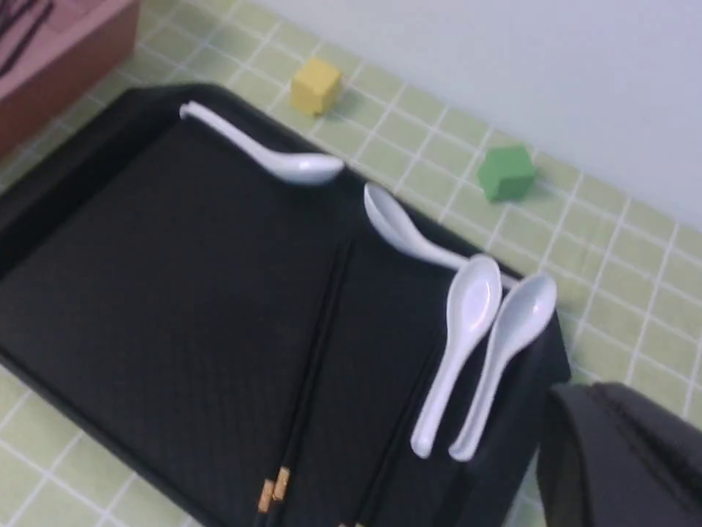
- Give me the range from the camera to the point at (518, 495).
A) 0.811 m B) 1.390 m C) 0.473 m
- C) 0.473 m
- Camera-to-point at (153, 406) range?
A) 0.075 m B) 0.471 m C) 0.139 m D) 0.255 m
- B) 0.471 m
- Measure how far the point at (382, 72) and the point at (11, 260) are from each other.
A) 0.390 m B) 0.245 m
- A) 0.390 m
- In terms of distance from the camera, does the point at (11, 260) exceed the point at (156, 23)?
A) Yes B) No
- B) No
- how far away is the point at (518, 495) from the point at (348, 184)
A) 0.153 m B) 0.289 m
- B) 0.289 m
